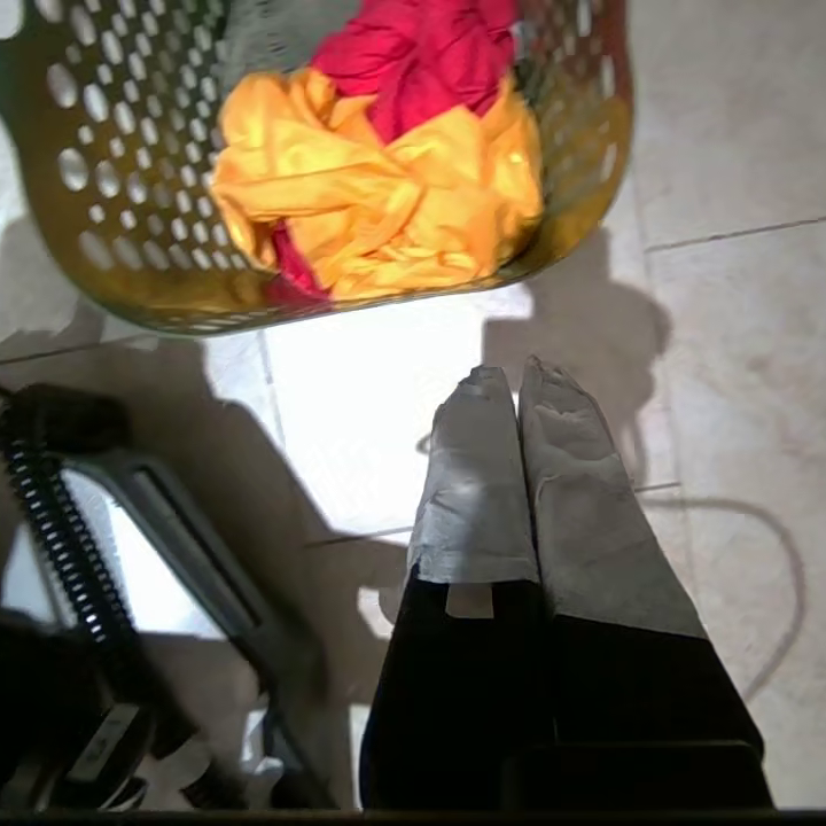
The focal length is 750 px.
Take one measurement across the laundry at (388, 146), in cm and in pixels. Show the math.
Actual span ≈ 22.2 cm
Endpoints: (215, 170), (535, 126)
Apparent span = √((535 − 215)² + (170 − 126)²) = 323 px
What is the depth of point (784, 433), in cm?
64.5
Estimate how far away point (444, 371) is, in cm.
65.2
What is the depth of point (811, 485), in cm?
64.9
